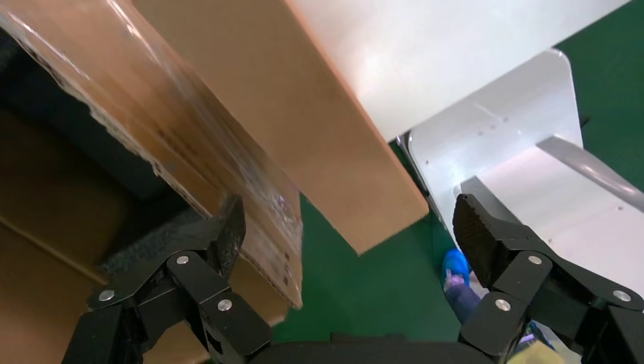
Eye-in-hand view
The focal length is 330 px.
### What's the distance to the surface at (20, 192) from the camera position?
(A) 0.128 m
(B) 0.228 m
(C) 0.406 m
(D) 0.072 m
C

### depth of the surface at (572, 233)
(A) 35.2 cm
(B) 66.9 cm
B

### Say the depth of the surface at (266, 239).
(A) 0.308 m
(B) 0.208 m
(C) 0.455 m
A

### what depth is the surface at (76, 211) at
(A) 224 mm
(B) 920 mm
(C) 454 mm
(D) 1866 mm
C

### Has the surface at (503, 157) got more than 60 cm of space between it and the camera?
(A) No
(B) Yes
B

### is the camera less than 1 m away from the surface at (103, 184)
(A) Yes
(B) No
A

